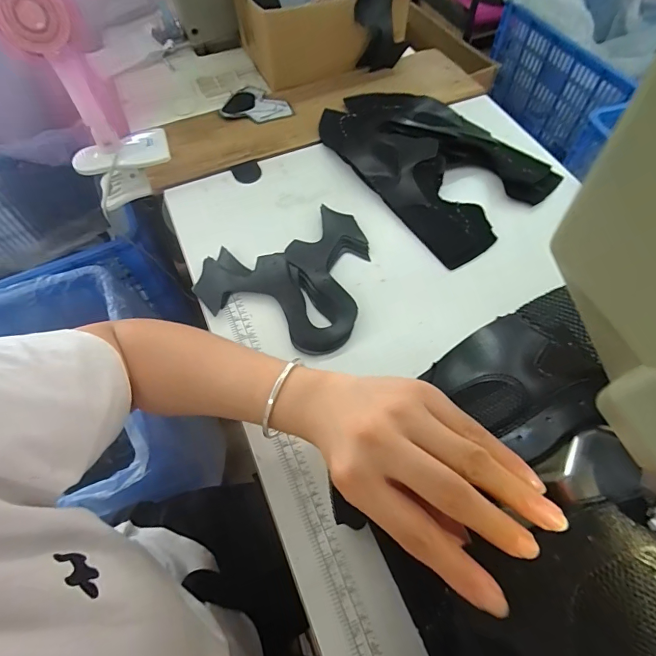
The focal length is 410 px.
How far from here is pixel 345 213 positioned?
549mm

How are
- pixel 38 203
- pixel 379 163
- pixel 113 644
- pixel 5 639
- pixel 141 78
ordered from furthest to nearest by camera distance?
pixel 38 203
pixel 141 78
pixel 379 163
pixel 113 644
pixel 5 639

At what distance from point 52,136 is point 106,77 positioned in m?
0.33

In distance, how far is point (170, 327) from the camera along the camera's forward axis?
370 millimetres

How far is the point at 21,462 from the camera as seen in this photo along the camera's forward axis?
218 millimetres

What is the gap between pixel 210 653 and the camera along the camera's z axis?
0.30 metres

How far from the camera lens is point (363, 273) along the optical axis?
19.89 inches

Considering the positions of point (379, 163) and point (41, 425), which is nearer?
point (41, 425)

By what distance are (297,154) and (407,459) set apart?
0.55 metres

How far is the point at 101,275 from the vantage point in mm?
755

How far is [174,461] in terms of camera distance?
2.030 feet

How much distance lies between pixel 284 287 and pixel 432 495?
0.34 meters

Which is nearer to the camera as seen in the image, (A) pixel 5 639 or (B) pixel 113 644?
(A) pixel 5 639

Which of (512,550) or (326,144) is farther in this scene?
(326,144)

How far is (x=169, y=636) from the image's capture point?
260 mm

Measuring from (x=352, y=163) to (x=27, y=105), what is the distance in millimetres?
899

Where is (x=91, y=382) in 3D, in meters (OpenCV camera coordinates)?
(-0.168, 0.038, 0.286)

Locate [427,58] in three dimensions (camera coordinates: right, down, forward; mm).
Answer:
(182, -494, 736)

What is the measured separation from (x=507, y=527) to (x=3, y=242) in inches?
54.52

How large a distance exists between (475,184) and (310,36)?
0.39 meters

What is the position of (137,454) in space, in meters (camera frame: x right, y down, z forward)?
(-0.275, 0.183, 0.585)

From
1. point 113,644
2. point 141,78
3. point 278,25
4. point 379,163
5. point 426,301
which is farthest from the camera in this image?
point 141,78

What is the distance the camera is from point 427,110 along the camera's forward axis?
62.7 centimetres
